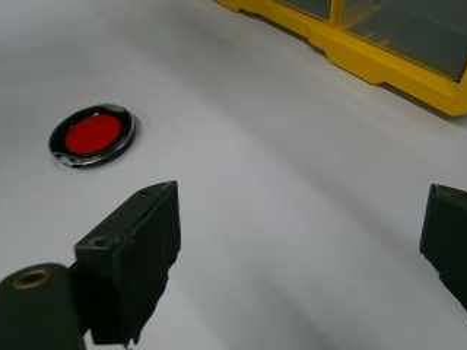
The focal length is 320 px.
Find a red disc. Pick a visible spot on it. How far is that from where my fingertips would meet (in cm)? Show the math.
Where the fingertips would meet: pixel (294, 193), depth ≈ 11.2 cm
Red disc: pixel (92, 134), depth ≈ 23.8 cm
Forward = object depth - fingertip depth = 23.8 - 11.2 = 12.6 cm
Right of the fingertips ≈ -14.2 cm
Down from the fingertips ≈ -3.7 cm
Distance = √(forward² + right² + down²) = √(12.6² + (-14.2)² + (-3.7)²) = 19.3 cm
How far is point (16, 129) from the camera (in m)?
0.262
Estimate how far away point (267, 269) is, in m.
0.174
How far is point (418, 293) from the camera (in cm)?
16.0
